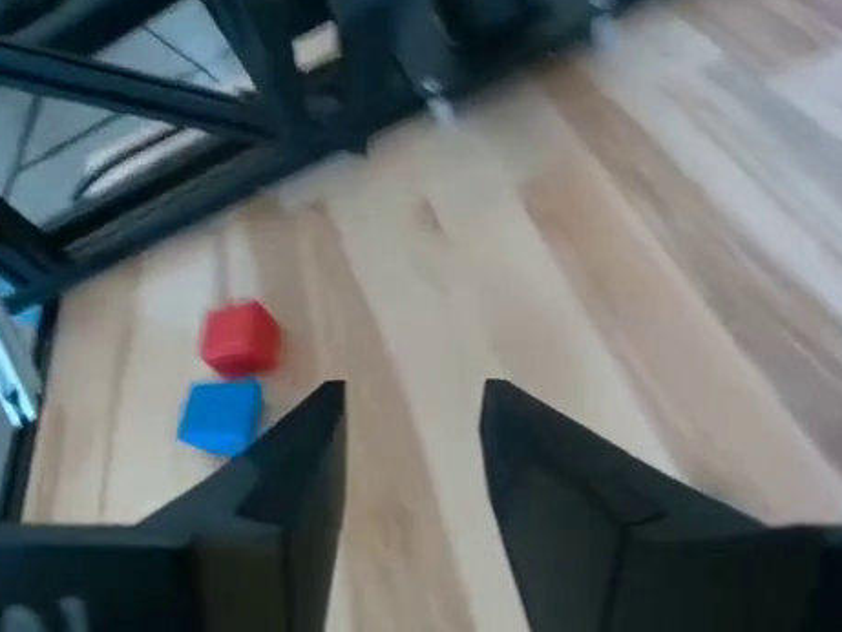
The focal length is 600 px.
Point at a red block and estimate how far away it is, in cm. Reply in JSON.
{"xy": [240, 331], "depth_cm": 30.4}
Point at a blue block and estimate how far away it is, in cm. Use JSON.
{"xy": [225, 404], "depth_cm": 28.8}
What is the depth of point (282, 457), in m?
0.074
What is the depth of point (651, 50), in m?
0.330
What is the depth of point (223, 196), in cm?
41.2
